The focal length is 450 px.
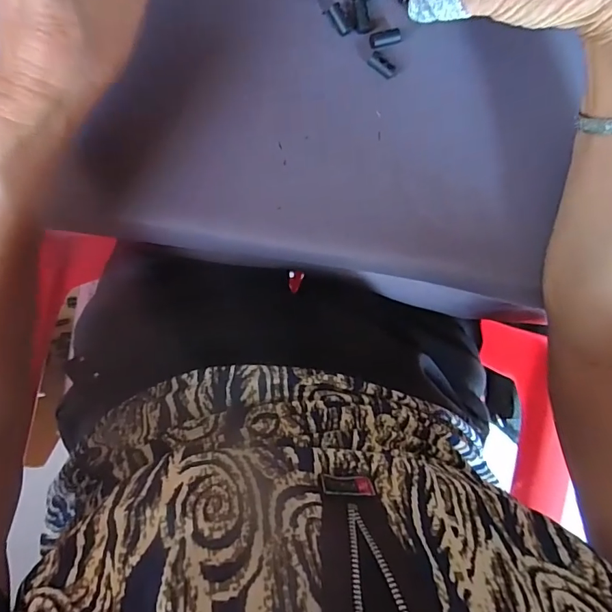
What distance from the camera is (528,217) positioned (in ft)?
1.03

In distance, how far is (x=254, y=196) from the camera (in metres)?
0.28

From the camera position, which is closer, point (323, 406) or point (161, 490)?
point (161, 490)

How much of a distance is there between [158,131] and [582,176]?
10.04 inches

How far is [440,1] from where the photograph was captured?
0.25 meters

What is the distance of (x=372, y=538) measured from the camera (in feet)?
0.65

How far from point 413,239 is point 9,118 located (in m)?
0.24

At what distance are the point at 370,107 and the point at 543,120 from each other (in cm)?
11.5

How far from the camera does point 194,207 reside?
10.79 inches

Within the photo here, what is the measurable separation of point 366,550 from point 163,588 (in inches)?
3.23

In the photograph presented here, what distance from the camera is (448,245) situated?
31.3 cm

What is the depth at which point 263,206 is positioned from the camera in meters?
0.29

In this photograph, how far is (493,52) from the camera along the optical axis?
0.30 m

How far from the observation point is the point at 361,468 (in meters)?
0.23

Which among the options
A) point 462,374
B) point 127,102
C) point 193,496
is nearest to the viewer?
point 193,496

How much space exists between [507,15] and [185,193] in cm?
20.5

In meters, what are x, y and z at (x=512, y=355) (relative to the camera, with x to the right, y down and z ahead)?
(0.188, 0.044, 0.429)

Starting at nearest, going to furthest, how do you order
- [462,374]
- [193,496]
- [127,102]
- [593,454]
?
[193,496], [127,102], [593,454], [462,374]

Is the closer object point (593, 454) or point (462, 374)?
point (593, 454)

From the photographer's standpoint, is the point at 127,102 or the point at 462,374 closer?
the point at 127,102

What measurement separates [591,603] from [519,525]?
0.122 feet

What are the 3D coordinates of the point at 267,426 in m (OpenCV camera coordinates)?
(-0.022, 0.067, 0.251)

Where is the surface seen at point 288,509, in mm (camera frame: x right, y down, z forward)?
(-8, 91, 205)
